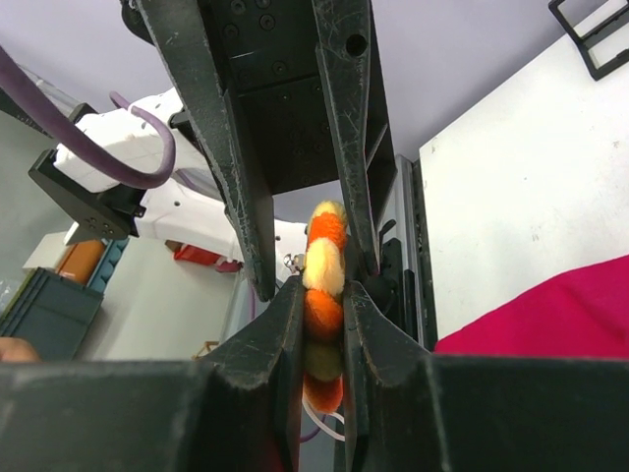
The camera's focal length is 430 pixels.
Of point (397,145) and point (293,172), the more remote from the camera is point (397,145).
Of point (264,236) and point (365,374), the more remote from the camera is point (264,236).
Of point (124,241) and point (221,60), the more remote from the camera is point (124,241).
The z-distance from the camera to point (280,243) is 506 millimetres.
The Euclidean distance from point (124,241) to point (397,145) measures 2327 millimetres.
